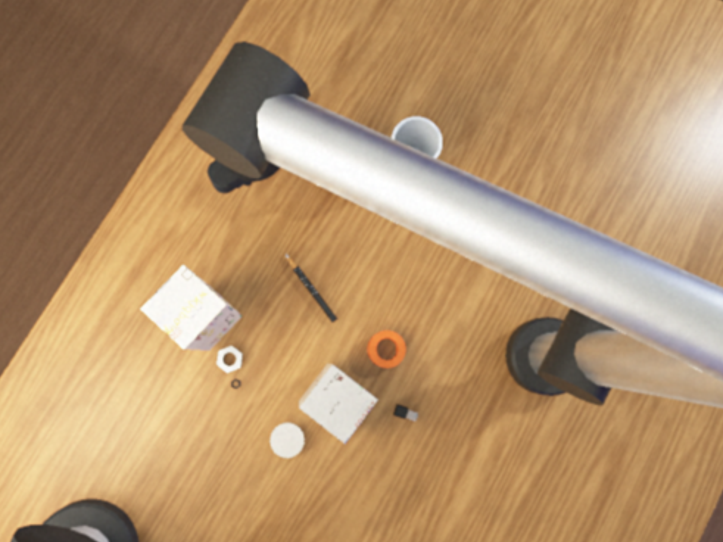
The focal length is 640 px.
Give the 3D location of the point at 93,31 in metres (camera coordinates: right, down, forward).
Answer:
(-0.747, -0.666, 1.752)

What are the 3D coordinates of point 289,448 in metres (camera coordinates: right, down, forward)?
(-0.100, 0.246, 0.877)

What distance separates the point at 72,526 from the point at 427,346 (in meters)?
0.535

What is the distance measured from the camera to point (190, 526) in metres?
0.863

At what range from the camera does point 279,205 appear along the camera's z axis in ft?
3.069

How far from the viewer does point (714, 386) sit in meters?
0.551

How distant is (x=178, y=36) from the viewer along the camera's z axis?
177.4cm

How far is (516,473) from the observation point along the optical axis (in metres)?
0.917

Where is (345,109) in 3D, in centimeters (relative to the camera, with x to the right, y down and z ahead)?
(-2.5, -24.5, 96.5)

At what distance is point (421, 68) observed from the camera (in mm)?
986

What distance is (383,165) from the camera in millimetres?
532

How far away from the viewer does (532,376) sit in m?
0.903

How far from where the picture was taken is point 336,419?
2.539 ft
